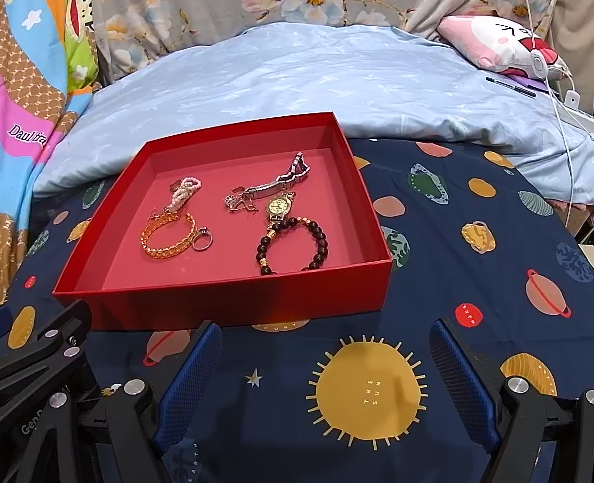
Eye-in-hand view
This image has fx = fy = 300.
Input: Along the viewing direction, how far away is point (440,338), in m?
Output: ~0.098 m.
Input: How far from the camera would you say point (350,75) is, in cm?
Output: ~51.5 cm.
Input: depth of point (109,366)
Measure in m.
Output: ~0.178 m.
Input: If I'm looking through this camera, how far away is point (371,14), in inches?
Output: ~32.6 in.
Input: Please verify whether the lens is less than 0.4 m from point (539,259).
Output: Yes.
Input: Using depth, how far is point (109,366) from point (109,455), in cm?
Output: ~6.8 cm.
